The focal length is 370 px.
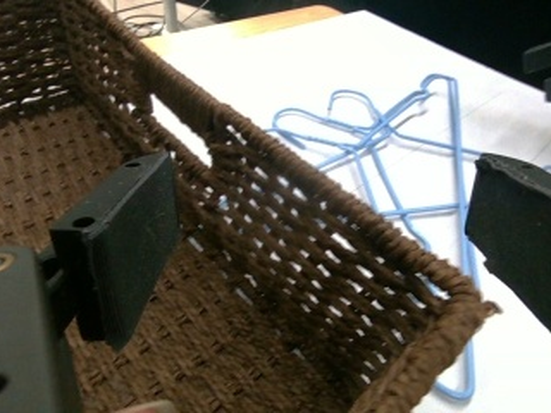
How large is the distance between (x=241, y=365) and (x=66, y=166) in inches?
8.34

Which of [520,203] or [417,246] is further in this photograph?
[417,246]

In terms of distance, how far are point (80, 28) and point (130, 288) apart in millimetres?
291

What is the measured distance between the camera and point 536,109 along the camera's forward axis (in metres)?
0.470

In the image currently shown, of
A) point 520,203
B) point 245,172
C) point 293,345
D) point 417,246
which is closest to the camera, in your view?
point 520,203

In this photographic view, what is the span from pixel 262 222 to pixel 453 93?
40.4cm

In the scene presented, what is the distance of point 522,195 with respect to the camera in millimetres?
79

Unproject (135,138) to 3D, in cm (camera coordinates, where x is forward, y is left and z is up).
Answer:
(27.7, 10.1, 5.0)

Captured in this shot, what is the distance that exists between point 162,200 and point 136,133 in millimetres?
198

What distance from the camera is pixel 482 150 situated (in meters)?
0.394

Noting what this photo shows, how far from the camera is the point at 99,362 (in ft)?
0.662

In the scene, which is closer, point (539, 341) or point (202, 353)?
point (202, 353)

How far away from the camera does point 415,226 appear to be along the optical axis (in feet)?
0.990

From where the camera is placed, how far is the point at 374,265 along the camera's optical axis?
14.4 centimetres

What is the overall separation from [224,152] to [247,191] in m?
0.024

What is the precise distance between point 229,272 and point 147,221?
6.55 inches

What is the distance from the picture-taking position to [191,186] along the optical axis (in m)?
0.241

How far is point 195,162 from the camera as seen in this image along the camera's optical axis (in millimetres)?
235

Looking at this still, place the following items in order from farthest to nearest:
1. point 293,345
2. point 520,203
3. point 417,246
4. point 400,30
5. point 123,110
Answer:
point 400,30 → point 123,110 → point 293,345 → point 417,246 → point 520,203

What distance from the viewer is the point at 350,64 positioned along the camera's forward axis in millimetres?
506

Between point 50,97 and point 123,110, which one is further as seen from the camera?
point 50,97

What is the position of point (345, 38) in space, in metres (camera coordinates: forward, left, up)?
(0.567, -0.108, 0.259)

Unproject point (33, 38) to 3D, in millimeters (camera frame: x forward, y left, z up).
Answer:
(320, 201, 140)
